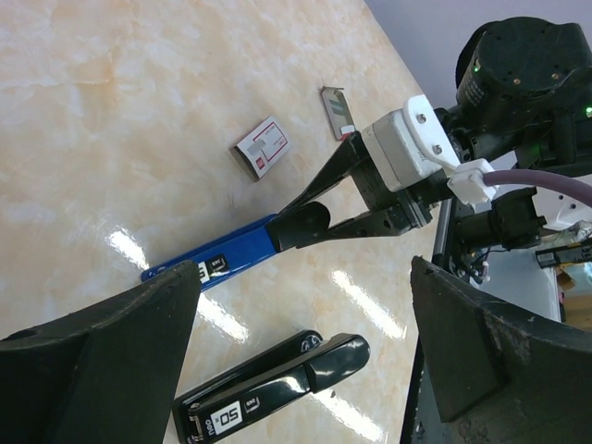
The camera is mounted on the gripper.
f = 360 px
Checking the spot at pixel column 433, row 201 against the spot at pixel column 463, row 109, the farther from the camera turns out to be the spot at pixel column 463, row 109.
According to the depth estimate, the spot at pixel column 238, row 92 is 0.370 metres from the camera.
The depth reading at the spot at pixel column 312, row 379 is 0.265 metres.
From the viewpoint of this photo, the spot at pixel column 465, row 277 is 0.613 metres away.
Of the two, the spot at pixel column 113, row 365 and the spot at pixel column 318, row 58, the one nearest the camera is the spot at pixel column 113, row 365.
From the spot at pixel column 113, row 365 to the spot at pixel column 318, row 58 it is 0.489 metres.
